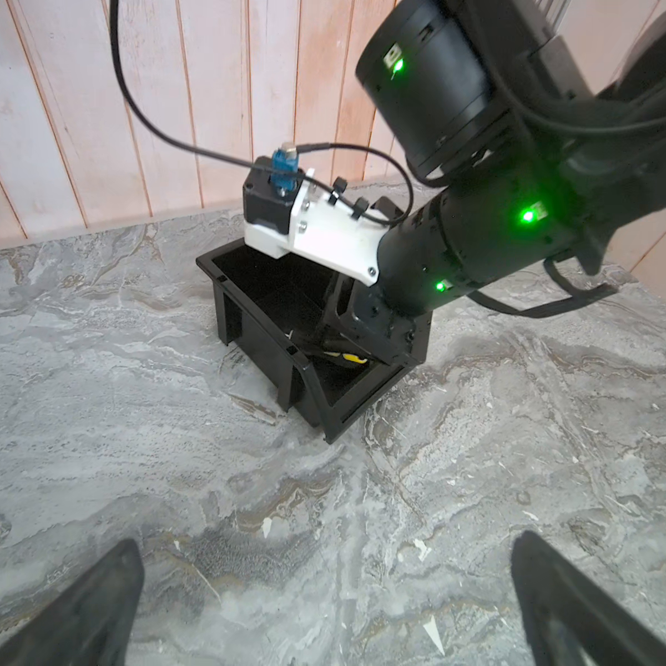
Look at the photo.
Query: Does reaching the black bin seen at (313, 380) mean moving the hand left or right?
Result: Left.
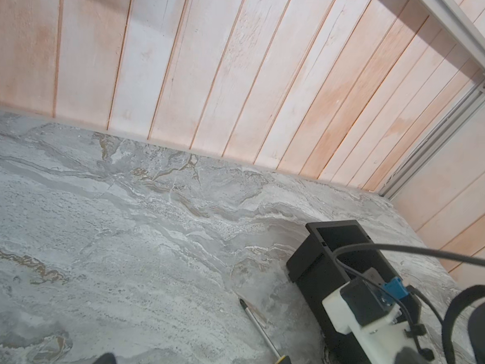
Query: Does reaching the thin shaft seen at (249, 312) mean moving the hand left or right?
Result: Left.
